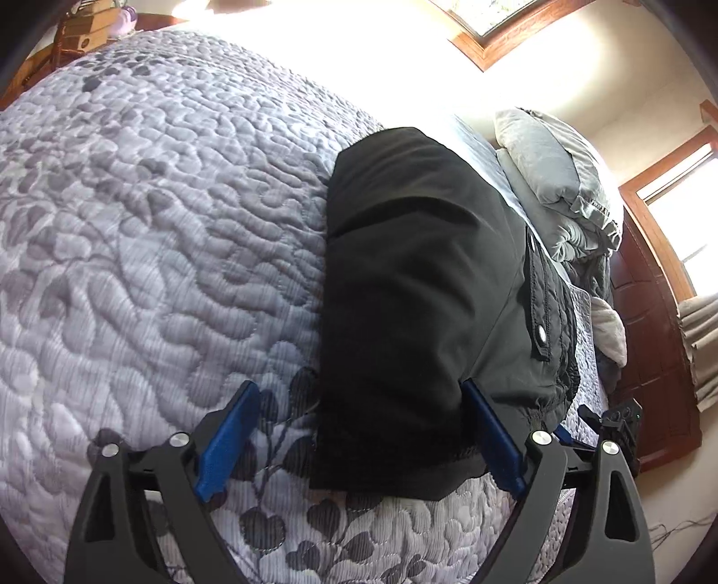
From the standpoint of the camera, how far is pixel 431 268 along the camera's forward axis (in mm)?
110

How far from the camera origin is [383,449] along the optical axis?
0.093 meters

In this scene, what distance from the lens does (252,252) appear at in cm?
14.3

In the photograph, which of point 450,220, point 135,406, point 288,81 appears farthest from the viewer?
point 288,81

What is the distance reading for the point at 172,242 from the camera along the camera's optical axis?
0.375ft

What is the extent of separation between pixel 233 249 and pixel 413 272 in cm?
9.6

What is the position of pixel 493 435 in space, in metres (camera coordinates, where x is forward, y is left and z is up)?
(0.078, -0.046, -0.044)

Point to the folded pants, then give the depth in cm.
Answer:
(417, 286), 10.6 cm

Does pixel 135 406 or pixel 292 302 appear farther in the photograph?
pixel 292 302

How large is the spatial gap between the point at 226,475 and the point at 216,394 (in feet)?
0.129

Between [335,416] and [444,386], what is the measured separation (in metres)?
0.044

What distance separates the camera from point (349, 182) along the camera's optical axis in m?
0.172

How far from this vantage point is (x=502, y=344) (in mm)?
148

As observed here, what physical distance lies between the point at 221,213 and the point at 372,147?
0.378 ft

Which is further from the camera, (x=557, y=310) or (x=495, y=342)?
(x=557, y=310)

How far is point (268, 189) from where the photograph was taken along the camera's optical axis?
17.1 cm

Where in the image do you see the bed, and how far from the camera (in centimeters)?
[156, 223], 11.1 centimeters

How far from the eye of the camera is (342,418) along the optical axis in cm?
10.0

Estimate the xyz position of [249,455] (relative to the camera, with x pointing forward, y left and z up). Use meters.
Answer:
(0.098, 0.046, -0.064)
